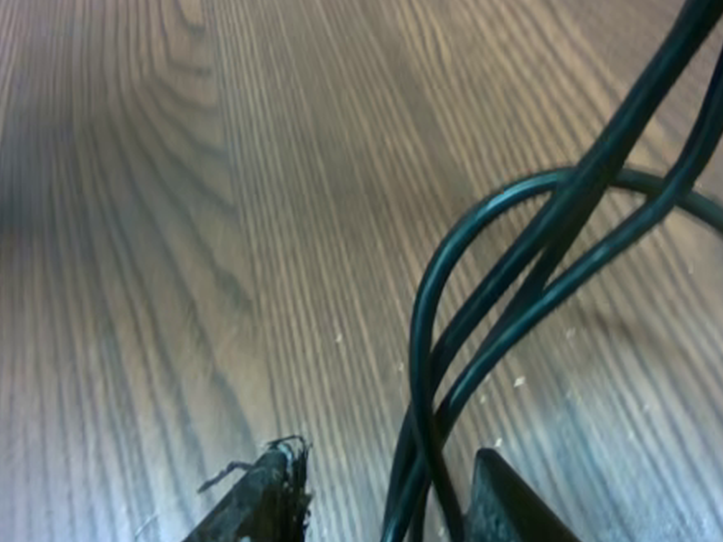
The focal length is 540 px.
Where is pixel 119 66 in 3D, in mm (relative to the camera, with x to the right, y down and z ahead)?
(-133, -112, 302)

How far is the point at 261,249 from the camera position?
21.4 centimetres

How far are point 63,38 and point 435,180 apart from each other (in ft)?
0.866

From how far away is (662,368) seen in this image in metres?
0.153

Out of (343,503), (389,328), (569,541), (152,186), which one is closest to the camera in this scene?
(569,541)

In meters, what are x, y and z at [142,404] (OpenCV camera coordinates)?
(-0.078, 0.048, 0.195)

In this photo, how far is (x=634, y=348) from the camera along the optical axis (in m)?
0.157

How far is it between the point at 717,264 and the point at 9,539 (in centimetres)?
25.0

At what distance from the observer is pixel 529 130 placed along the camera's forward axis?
0.680ft

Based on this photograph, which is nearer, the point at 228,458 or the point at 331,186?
the point at 228,458

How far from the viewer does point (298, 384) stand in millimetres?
182

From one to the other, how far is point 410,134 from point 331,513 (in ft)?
0.481

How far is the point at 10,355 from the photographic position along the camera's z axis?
0.731ft

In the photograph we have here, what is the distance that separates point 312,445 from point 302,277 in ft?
0.204

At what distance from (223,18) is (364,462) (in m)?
0.251

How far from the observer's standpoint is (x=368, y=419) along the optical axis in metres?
0.170

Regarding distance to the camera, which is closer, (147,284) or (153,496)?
(153,496)

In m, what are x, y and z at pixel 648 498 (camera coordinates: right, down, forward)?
(0.077, 0.061, 0.138)

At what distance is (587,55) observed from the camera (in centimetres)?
21.8

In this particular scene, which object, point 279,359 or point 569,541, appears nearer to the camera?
point 569,541

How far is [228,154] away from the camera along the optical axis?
24.6 cm

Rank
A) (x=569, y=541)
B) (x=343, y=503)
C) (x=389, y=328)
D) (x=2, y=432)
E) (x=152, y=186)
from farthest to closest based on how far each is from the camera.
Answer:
(x=152, y=186) → (x=2, y=432) → (x=389, y=328) → (x=343, y=503) → (x=569, y=541)

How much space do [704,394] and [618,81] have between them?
0.127 metres
